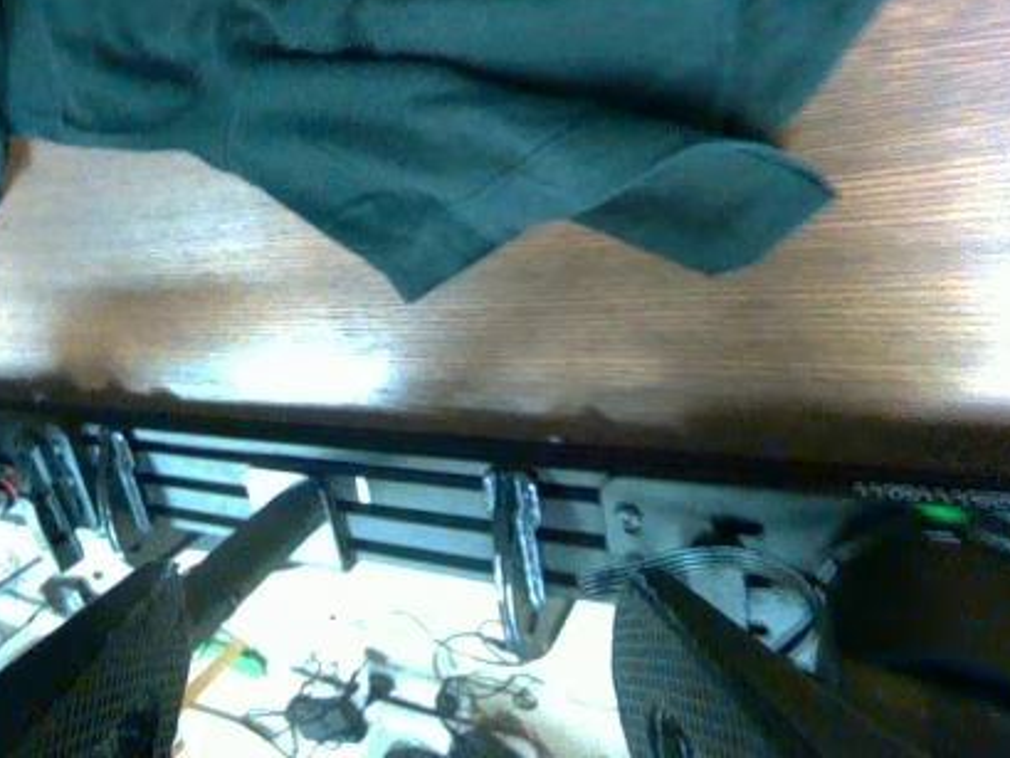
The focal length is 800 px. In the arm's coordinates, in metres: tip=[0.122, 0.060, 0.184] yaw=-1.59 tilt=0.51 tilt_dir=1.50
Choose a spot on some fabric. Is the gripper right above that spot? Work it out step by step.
Fabric: at (482, 53)
Where the gripper would land: (701, 213)
Offset right in the image ~ -0.077 m
Offset up in the image ~ 0.044 m
Image right, in the arm's axes = (cos(yaw), sin(yaw)) = (cos(-1.59), sin(-1.59)) = (-0.019, -1.000)
Image up, in the arm's axes = (-sin(yaw), cos(yaw)) = (1.000, -0.019)
Move = offset right * image right + offset up * image up = -0.077 * (-0.019, -1.000) + 0.044 * (1.000, -0.019) = (0.045, 0.076) m
New position = tip + move = (0.122, 0.060) + (0.045, 0.076) = (0.167, 0.136) m
Length of the move = sqrt(0.045**2 + 0.076**2) = 0.088 m
Lined up (within 0.02 m)? 0.088 >= 0.02, so no
